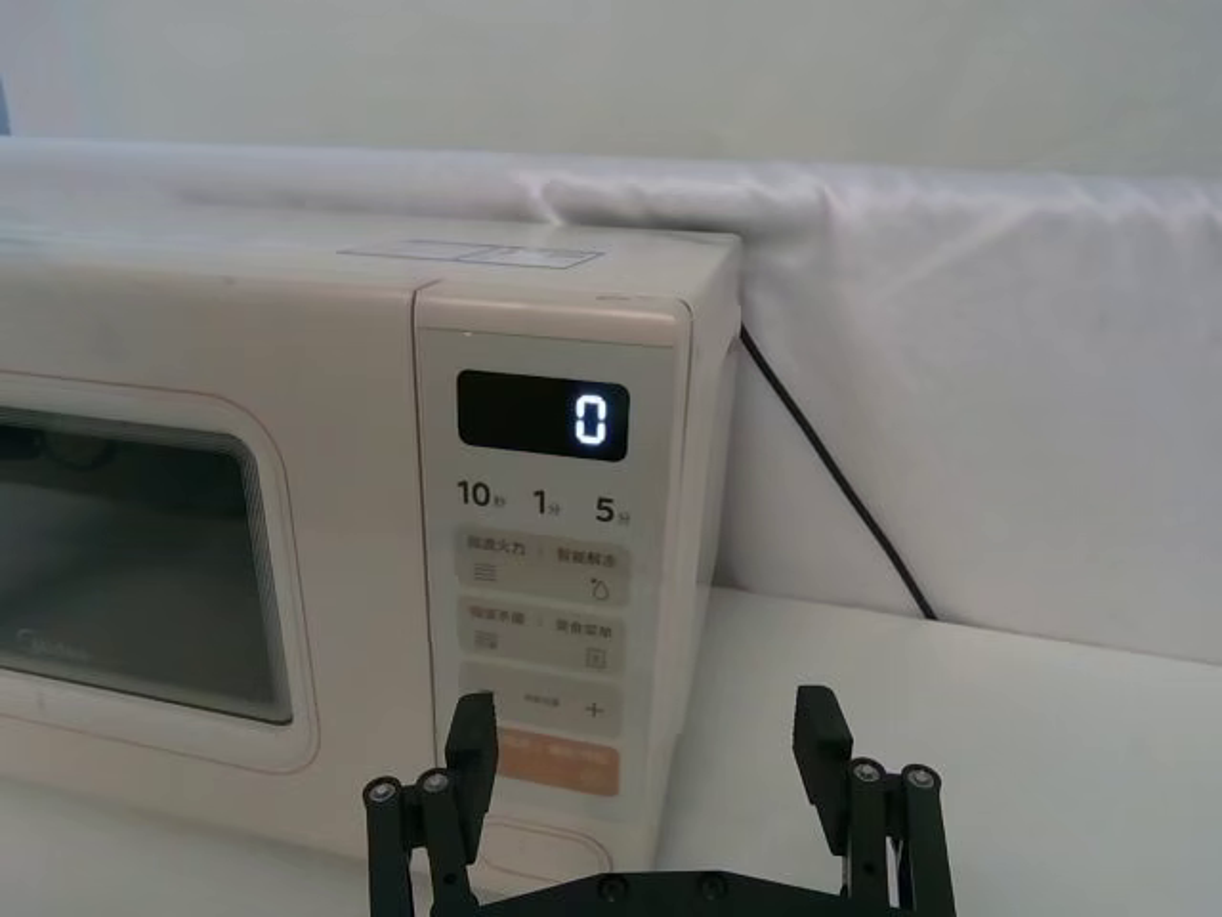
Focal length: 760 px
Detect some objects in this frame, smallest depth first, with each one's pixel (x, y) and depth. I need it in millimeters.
1. white microwave oven: [281, 491]; 253 mm
2. white cloth: [1020, 379]; 454 mm
3. white cloth: [1123, 86]; 483 mm

